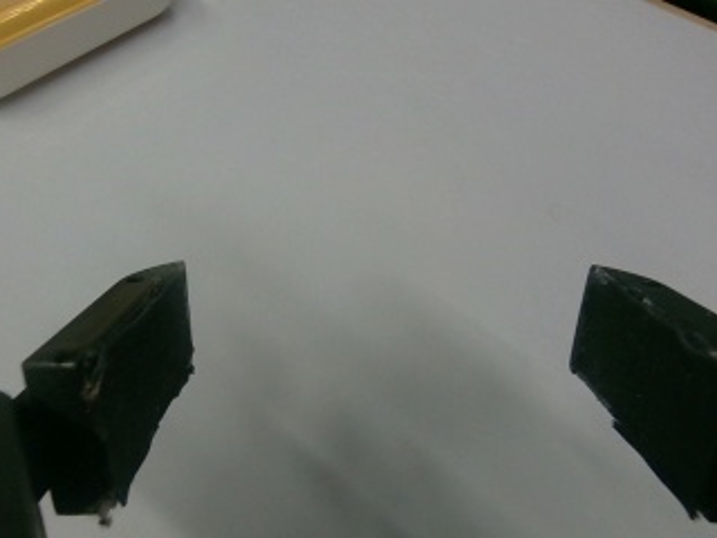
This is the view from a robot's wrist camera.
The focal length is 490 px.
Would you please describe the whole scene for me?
Two dark, worn-looking gripper fingers reach in from the left and right over a plain, pale grey surface with soft shadows on it. Part of a white object with a shiny yellow or golden area is visible in the top left corner. A thin tan edge with something dark beyond it shows in the top right corner.
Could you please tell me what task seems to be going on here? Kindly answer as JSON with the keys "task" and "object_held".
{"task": "unclear; the gripper is over a mostly bare pale surface", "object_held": null}
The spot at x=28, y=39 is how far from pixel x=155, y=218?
Roughly 96 millimeters in a straight line.
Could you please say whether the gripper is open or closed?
The gripper is open.
